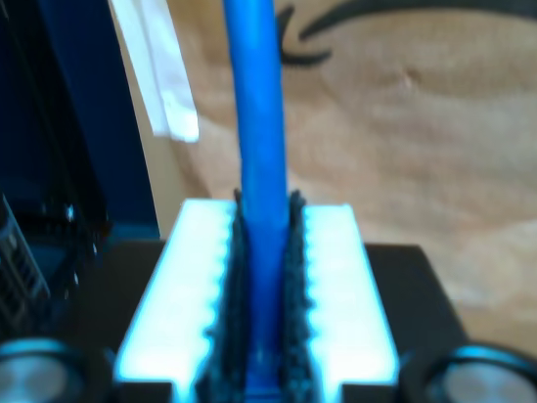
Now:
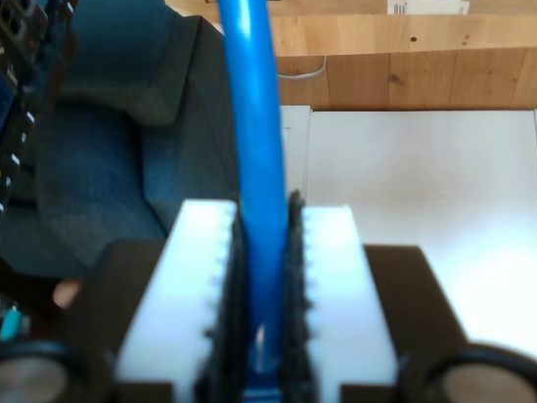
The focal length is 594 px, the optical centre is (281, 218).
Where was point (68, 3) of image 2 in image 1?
[78, 274]
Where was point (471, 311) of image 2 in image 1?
out of view
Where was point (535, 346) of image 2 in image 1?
out of view
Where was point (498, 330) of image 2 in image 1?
out of view
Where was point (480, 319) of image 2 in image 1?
out of view
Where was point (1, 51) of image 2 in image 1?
out of view
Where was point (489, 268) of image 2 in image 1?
out of view
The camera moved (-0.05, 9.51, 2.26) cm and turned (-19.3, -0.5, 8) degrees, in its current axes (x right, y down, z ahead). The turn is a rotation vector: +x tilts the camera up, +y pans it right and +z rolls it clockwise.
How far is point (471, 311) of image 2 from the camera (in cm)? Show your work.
Match in image 1: out of view, so can't triangulate
Estimated depth ≈ 172.9 cm
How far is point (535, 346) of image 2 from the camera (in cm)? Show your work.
Match in image 1: out of view, so can't triangulate
Estimated depth ≈ 164.4 cm
